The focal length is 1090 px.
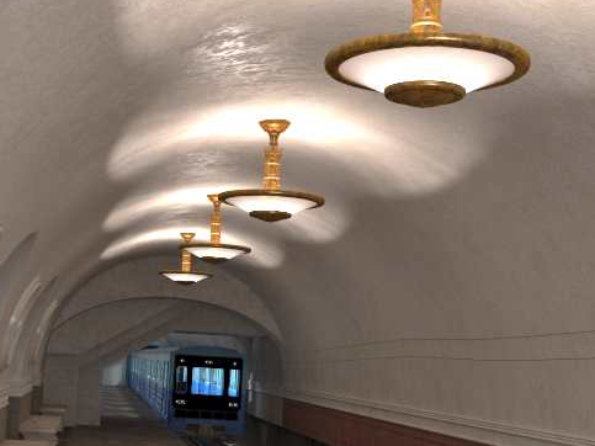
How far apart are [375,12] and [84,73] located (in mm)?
2004

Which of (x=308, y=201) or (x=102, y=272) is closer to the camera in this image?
(x=308, y=201)

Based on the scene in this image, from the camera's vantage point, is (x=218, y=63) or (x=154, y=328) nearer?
(x=218, y=63)

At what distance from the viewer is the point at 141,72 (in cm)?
719

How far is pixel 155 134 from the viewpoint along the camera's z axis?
986 cm

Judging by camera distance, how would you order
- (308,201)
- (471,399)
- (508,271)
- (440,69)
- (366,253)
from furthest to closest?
(366,253), (471,399), (508,271), (308,201), (440,69)

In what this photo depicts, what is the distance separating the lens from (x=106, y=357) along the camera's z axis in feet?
86.4

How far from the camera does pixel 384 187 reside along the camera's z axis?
11.9 meters

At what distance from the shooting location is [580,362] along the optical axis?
398 inches

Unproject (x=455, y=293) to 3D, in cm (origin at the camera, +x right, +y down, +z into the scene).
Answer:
(177, 81, 1269)

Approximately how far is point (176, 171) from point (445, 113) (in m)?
4.49

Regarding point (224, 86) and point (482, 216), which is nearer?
point (224, 86)

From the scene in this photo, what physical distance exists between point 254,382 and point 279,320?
6127mm

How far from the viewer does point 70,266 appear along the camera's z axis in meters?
16.8

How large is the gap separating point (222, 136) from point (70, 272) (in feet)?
25.2

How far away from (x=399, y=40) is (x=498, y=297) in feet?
22.2

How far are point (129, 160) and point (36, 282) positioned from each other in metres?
3.10

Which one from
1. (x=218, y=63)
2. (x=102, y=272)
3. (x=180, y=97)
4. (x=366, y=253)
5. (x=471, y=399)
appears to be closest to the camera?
(x=218, y=63)

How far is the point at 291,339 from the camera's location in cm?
2366

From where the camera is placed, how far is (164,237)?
20.3 meters

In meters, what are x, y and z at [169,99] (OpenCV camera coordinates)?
(-1.00, -0.97, 8.54)

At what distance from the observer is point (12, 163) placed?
673cm

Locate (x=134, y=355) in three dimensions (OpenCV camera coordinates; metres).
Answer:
(-8.37, 6.84, 55.77)
